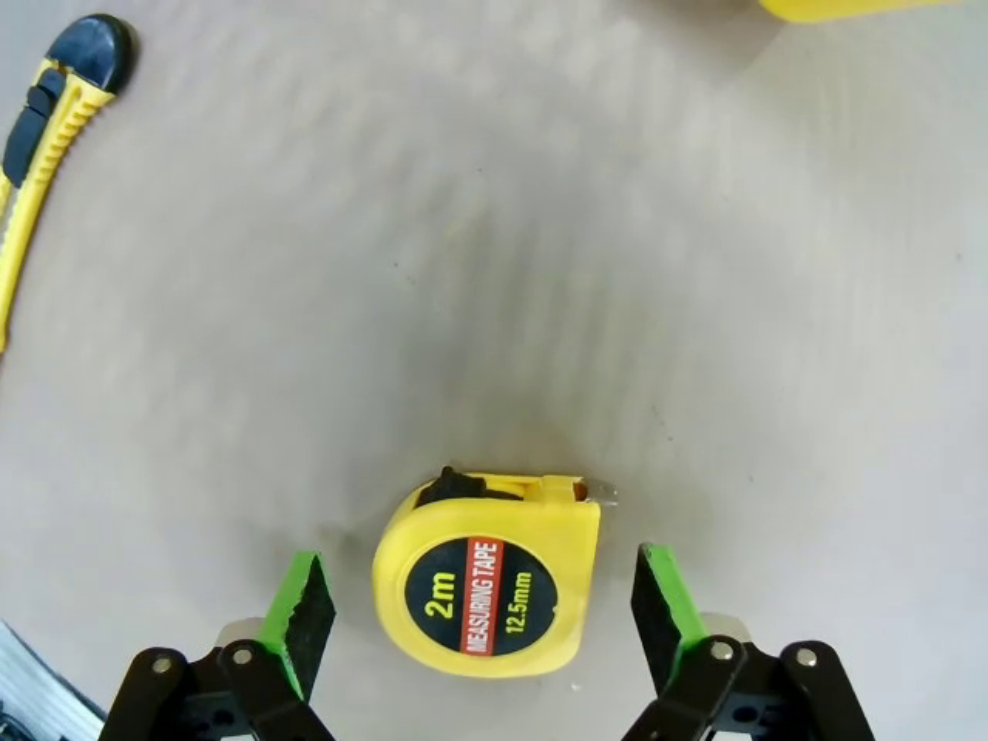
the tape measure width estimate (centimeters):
5.5
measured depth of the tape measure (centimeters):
13.4
